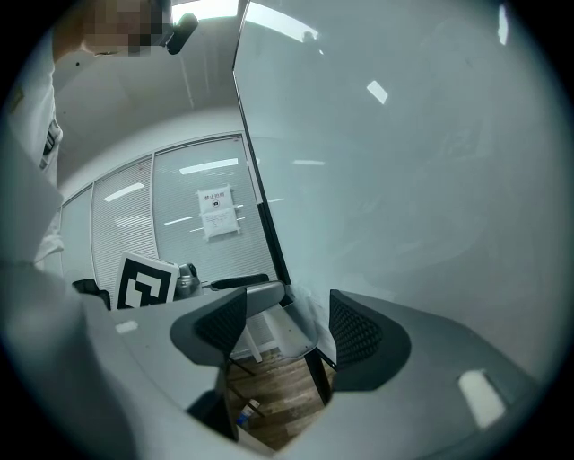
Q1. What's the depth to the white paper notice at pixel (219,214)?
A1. about 1.195 metres

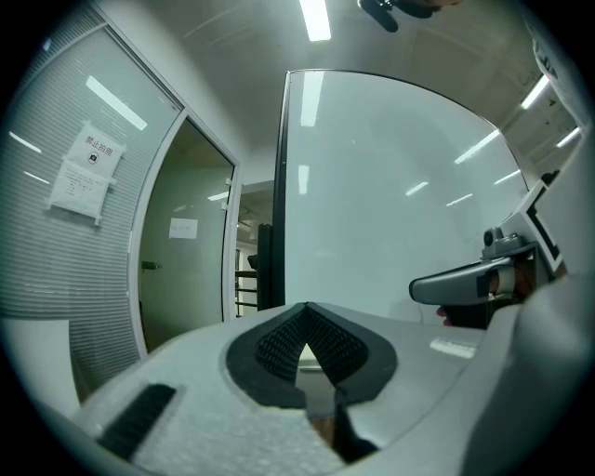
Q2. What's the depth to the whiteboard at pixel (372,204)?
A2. about 0.208 metres

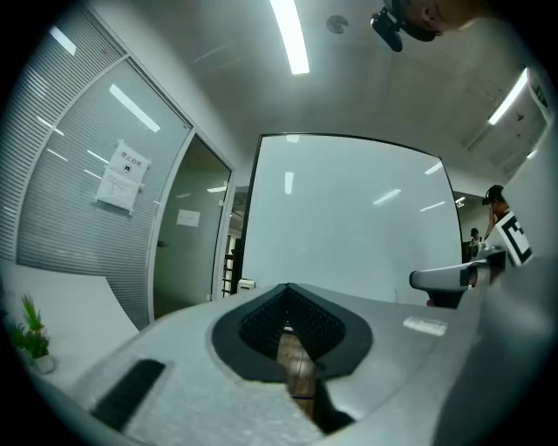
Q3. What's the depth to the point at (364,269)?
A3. about 0.440 metres

